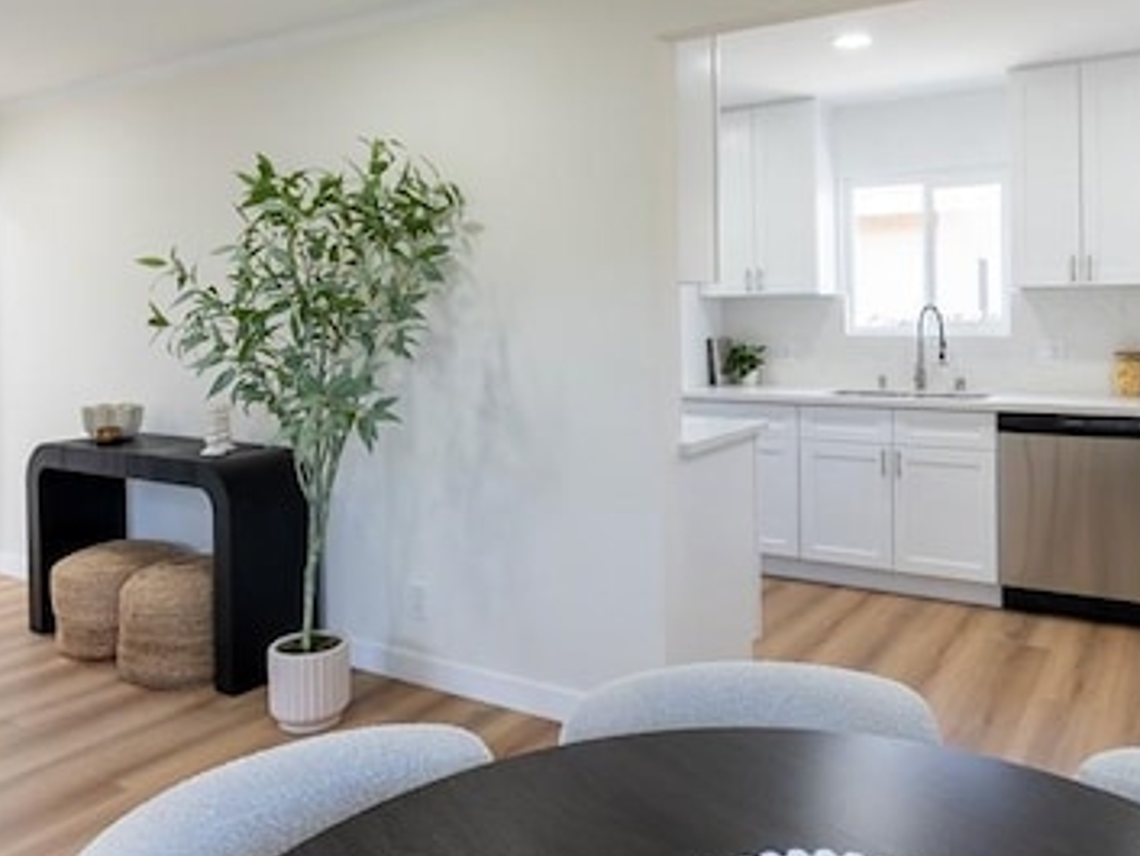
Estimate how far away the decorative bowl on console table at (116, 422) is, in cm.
392.7
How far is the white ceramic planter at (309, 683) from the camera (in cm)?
298.2
